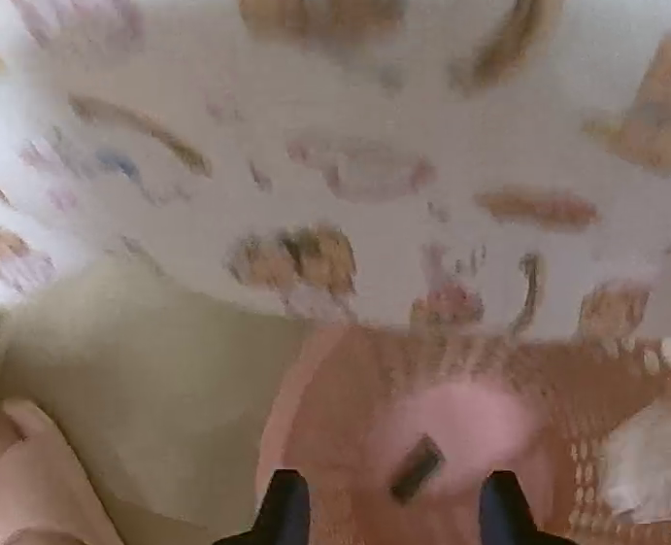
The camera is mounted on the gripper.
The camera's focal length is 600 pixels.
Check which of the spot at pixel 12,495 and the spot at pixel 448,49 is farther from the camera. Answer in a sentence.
As for the spot at pixel 12,495 and the spot at pixel 448,49, the farther away is the spot at pixel 12,495.

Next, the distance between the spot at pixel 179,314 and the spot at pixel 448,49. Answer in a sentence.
The distance separating the spot at pixel 179,314 and the spot at pixel 448,49 is roughly 42.6 cm.

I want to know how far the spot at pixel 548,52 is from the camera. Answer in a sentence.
The distance from the camera to the spot at pixel 548,52 comes out to 7.6 cm.

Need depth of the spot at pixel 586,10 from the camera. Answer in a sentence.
The spot at pixel 586,10 lies at roughly 6.8 cm from the camera.

